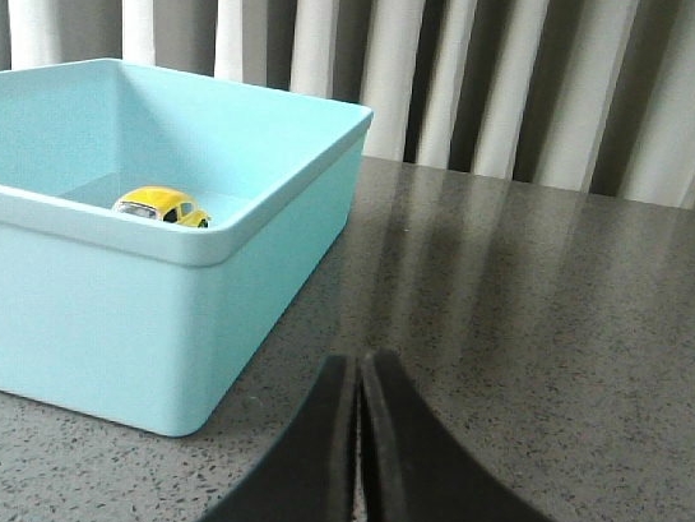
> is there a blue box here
Yes.
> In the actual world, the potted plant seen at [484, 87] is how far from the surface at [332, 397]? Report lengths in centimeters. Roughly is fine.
I can't tell, because I don't see any potted plant.
